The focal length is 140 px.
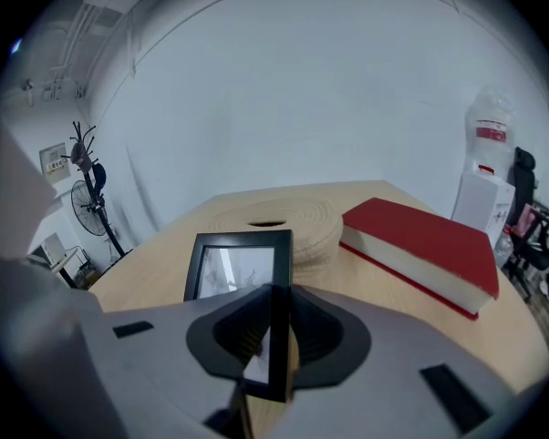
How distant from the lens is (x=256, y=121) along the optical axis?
0.616m

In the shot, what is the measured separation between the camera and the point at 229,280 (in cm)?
12.4

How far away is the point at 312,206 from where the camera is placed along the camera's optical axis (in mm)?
211

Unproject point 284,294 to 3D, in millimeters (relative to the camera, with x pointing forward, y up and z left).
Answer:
(106, -63, -8)

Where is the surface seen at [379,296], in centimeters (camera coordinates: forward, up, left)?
(14.1, -10.4, -13.9)

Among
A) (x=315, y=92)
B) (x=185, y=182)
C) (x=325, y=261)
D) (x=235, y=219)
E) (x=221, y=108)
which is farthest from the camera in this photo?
(x=185, y=182)

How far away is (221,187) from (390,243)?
0.893 metres

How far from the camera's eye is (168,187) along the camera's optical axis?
966 mm

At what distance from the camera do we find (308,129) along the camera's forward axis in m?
0.583

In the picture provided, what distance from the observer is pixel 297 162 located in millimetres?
673

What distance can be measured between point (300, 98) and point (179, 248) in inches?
30.82

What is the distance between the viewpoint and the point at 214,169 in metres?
0.801

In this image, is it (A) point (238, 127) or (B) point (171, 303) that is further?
(A) point (238, 127)

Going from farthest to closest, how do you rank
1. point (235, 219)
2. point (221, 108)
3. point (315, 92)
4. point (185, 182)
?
point (185, 182), point (221, 108), point (315, 92), point (235, 219)

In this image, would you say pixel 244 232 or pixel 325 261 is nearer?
pixel 244 232

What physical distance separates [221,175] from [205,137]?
0.251 m

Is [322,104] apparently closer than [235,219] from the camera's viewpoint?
No

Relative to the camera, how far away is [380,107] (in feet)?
1.433

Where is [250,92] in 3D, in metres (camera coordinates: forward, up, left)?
(0.547, 0.648, 0.130)

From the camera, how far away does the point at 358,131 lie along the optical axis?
1.724ft

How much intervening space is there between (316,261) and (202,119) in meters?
0.946

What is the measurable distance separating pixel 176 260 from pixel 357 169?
817 mm

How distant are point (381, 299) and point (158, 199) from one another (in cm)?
156.7
